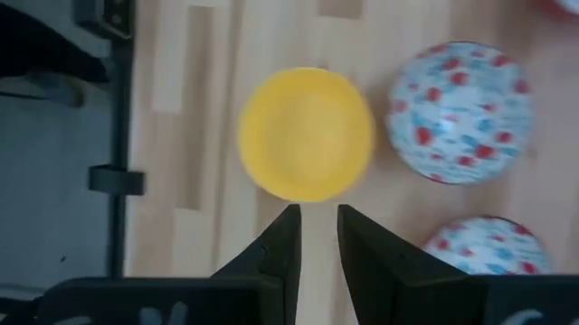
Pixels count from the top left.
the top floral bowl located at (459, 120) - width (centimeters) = 12.1
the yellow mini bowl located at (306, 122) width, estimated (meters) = 0.119
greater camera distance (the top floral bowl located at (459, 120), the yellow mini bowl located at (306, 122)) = yellow mini bowl
